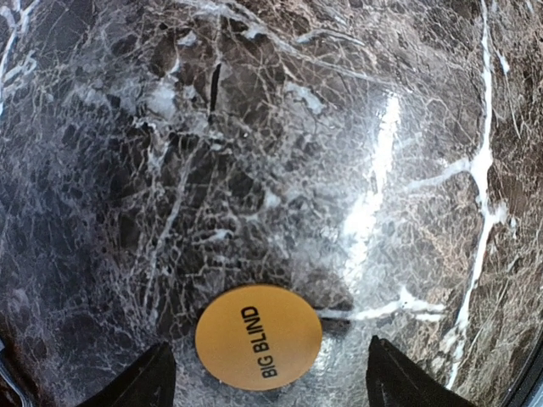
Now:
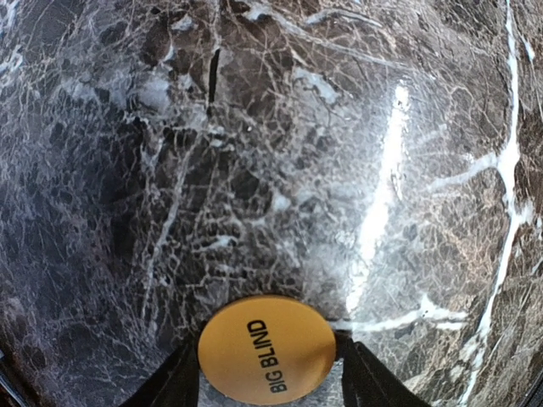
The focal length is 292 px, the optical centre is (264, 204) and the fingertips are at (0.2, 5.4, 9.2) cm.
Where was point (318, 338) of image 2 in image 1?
[306, 325]
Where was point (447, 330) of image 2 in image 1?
[426, 321]
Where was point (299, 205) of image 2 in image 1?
[288, 203]
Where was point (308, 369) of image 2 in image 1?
[297, 354]
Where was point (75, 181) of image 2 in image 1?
[85, 178]
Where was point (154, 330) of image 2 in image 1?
[155, 317]
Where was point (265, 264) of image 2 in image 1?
[258, 255]
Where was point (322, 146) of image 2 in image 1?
[309, 151]
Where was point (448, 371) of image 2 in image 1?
[429, 362]
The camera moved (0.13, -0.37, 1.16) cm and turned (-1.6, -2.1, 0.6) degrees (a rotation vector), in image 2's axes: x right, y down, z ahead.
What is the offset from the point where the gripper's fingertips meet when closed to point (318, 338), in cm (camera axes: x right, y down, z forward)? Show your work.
Match in image 1: (306, 325)
Lens distortion: too large to triangulate
Depth by eye ≈ 9.1 cm
Right of the camera ≈ 1.9 cm
Down from the camera ≈ 4.6 cm
Offset = (right, down, depth) − fingertips = (1.9, 4.6, 9.1) − (0.2, 5.4, 9.2) = (1.7, -0.8, -0.1) cm
Between the fingers? yes
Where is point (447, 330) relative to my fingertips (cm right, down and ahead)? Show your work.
Match in image 1: (426, 321)
Lens distortion: too large to triangulate
Depth by eye ≈ 9.7 cm
Right of the camera ≈ 7.6 cm
Down from the camera ≈ 5.2 cm
Offset = (right, down, depth) − fingertips = (7.6, 5.2, 9.7) − (0.2, 5.4, 9.2) = (7.4, -0.2, 0.5) cm
Between the fingers? no
